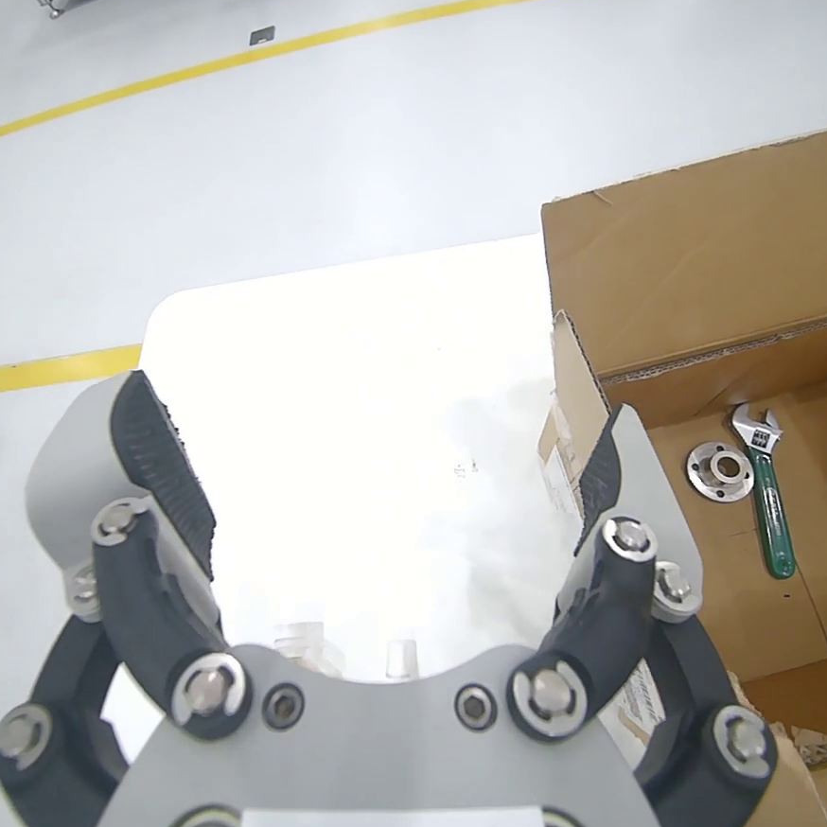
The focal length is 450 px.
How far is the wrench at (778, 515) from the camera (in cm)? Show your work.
Actual size ≈ 13.6 cm
Endpoints: (754, 420), (793, 573)
Size in pixels = √((793 − 754)² + (573 − 420)²) = 158 px
Distance from the camera = focal length × actual size / size in pixels = 450 × 13.6 / 158 = 38.7 cm
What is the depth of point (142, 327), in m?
1.40
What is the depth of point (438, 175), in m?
1.44
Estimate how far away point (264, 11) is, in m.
2.01
